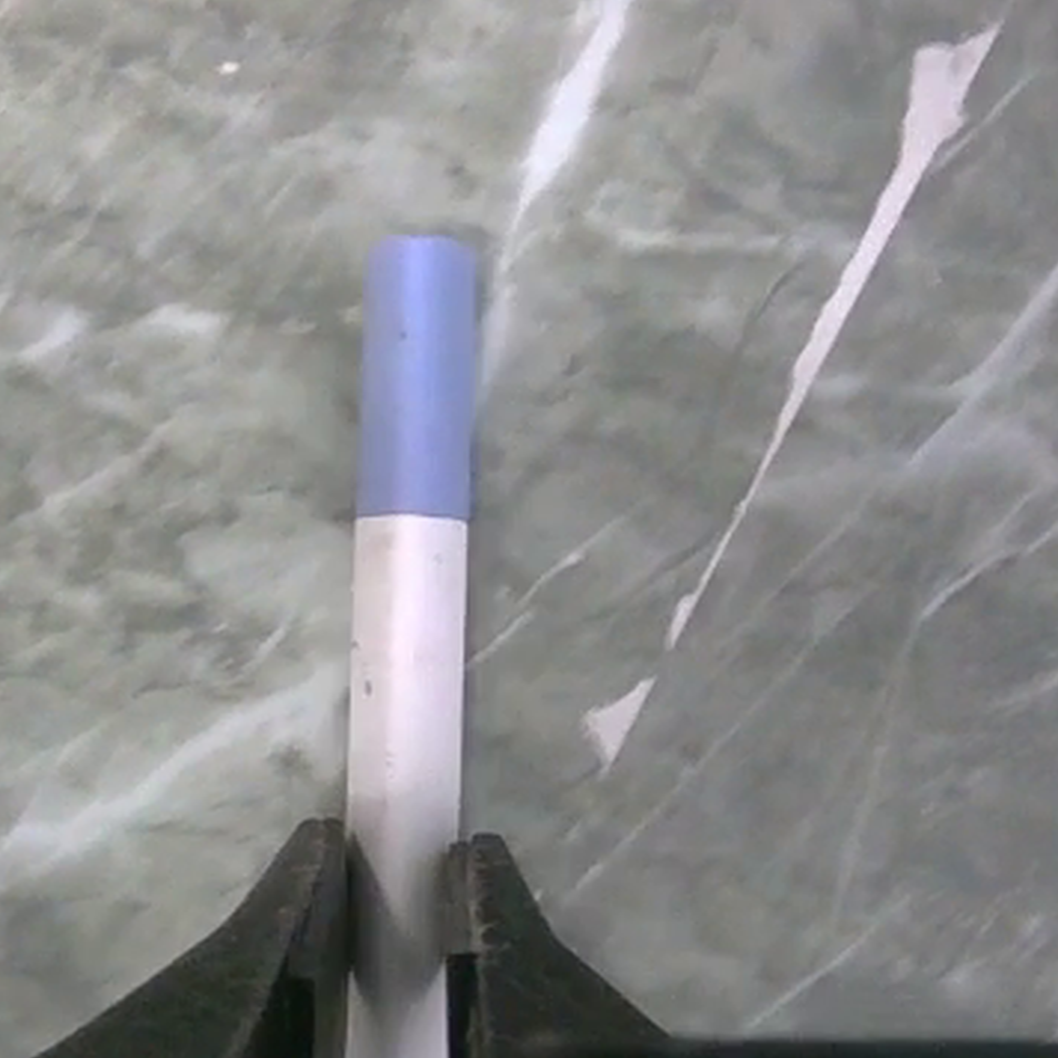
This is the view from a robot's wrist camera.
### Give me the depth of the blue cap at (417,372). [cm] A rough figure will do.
14

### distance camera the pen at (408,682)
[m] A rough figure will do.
0.15

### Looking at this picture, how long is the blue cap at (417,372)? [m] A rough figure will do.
0.03

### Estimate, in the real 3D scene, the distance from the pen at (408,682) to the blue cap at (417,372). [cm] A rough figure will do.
3

